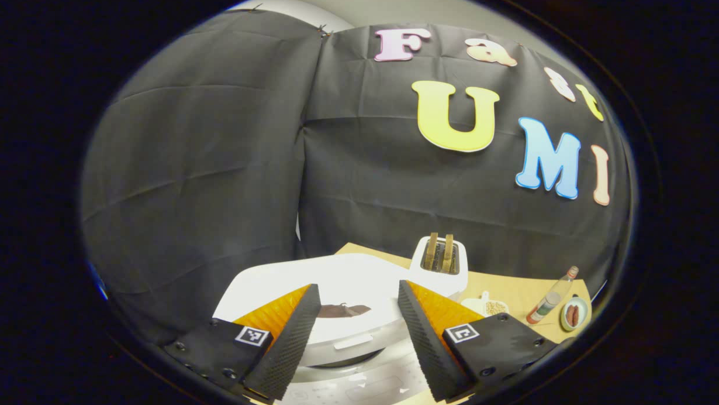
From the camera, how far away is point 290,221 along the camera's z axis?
34.54 inches

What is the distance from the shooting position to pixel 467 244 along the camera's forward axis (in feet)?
2.159

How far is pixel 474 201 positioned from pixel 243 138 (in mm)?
943

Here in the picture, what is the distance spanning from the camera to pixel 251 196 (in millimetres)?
691

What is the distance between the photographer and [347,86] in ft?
2.327

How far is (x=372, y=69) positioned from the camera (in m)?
0.645

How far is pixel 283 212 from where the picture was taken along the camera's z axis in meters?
0.835

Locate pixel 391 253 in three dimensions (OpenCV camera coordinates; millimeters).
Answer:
(146, 264, 811)

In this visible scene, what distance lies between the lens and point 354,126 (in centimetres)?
74.5

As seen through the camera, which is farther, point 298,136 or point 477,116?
point 298,136

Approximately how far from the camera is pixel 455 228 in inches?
26.35

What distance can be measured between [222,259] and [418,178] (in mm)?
911

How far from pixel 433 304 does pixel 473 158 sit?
0.666 meters

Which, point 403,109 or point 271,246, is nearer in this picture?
point 403,109

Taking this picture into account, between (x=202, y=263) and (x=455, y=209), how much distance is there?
1.069 m

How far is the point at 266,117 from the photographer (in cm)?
64.8

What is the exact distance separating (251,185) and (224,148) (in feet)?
0.699

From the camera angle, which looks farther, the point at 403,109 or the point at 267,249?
the point at 267,249

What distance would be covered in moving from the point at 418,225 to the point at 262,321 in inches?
28.37

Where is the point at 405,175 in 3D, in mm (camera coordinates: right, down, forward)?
(180, -119, 710)

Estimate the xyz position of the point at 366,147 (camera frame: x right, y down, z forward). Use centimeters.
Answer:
(3.1, -25.9, 74.6)
